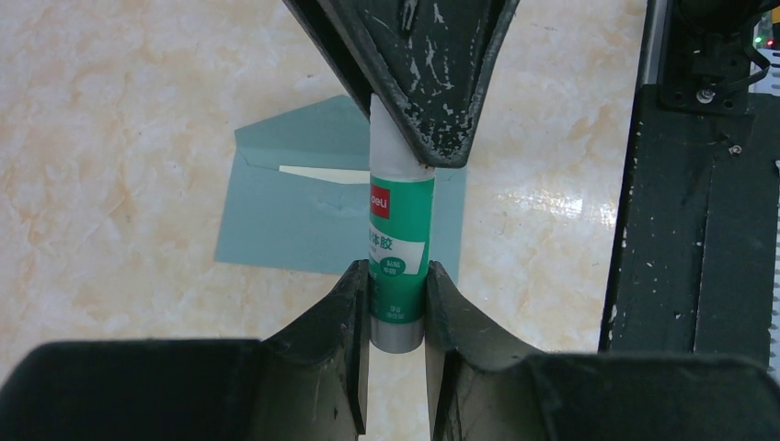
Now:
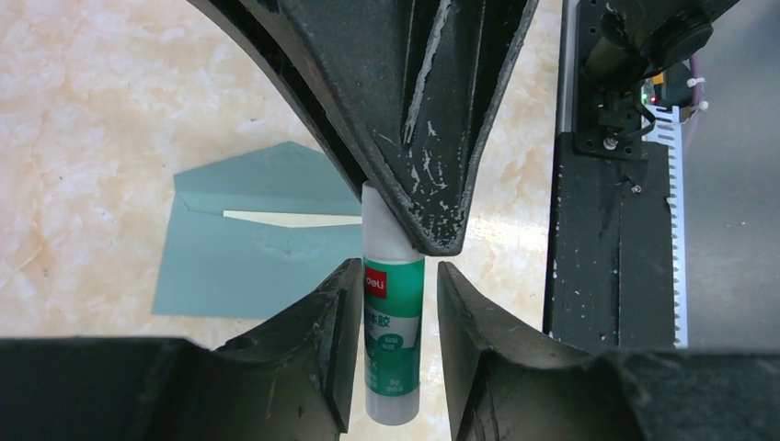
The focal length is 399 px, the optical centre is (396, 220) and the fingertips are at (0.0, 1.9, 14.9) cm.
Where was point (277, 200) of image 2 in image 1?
[329, 156]
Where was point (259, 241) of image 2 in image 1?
[312, 196]
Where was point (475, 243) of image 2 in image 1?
[533, 206]
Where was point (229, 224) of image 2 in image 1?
[285, 179]
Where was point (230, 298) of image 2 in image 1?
[284, 250]
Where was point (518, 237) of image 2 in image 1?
[583, 201]
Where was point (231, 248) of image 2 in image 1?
[286, 202]
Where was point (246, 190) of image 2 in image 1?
[300, 146]
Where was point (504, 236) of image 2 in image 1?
[567, 199]
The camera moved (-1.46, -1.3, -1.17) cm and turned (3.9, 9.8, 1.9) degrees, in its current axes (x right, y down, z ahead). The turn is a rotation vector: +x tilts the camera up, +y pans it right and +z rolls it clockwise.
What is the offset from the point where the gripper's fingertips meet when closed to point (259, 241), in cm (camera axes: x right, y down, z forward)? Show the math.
Match in image 1: (312, 196)
Lens distortion: small
Corrected for the turn = (312, 196) rotated by (-3.9, -9.8, -1.9) degrees = (237, 227)
Disparity in x = 237 - 259 = -22 px
Pixels from centre = 237 - 396 = -159 px
Depth = (focal length * move right - pixels from centre * move ahead) / disparity = (399 * (-1.46) - (-159) * (-1.17)) / (-22) = (-582.54 - 186.03) / (-22) = -768.57 / (-22) = 34.9 cm
Right of the camera = (x - centre x) * depth / focal length = (259 - 396) * 34.9 / 399 = -12.0 cm
Down from the camera = (y - centre y) * depth / focal length = (241 - 220) * 34.9 / 399 = 1.8 cm
From the fingertips = (right, down, depth) - fingertips = (-12.0, 1.8, 34.9) - (0.0, 1.9, 14.9) = (-12.0, -0.1, 20.0) cm
If I closed now, would that point be between the fingertips? no
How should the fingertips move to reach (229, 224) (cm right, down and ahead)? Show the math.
Match in image 1: (285, 179)
Lens distortion: small
Corrected for the turn = (285, 179) rotated by (-3.9, -9.8, -1.9) degrees = (207, 210)
Disparity in x = 207 - 229 = -22 px
Pixels from centre = 207 - 396 = -189 px
Depth = (focal length * move right - pixels from centre * move ahead) / disparity = (399 * (-1.46) - (-189) * (-1.17)) / (-22) = (-582.54 - 221.13) / (-22) = -803.67 / (-22) = 36.5 cm
Right of the camera = (x - centre x) * depth / focal length = (229 - 396) * 36.5 / 399 = -15.3 cm
Down from the camera = (y - centre y) * depth / focal length = (224 - 220) * 36.5 / 399 = 0.4 cm
From the fingertips = (right, down, depth) - fingertips = (-15.3, 0.4, 36.5) - (0.0, 1.9, 14.9) = (-15.3, -1.5, 21.6) cm
If I closed now, would that point be between the fingertips? no
